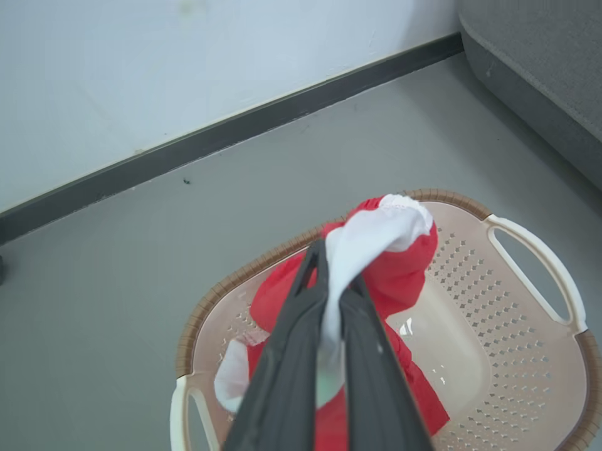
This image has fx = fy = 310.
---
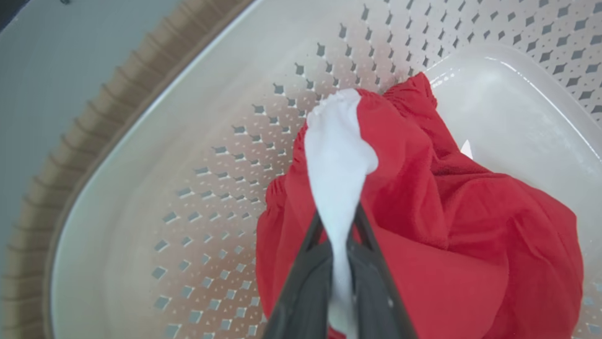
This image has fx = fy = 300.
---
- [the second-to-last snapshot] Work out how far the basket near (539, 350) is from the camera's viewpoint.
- The basket near (539, 350) sits about 23.2 cm away.
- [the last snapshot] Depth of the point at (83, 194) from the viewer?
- The depth is 11.1 cm.
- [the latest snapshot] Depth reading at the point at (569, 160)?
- Around 18.7 cm.
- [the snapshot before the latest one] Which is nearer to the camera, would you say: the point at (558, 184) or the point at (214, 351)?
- The point at (214, 351) is closer.
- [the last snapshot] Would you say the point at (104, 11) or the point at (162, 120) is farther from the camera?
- The point at (104, 11) is deeper.
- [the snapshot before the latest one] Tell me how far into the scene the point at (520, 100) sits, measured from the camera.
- I'd say 40.0 cm.
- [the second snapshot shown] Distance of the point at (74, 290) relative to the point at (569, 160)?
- That's roughly 28.4 cm.
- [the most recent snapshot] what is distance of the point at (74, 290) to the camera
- Estimated at 11.2 cm.
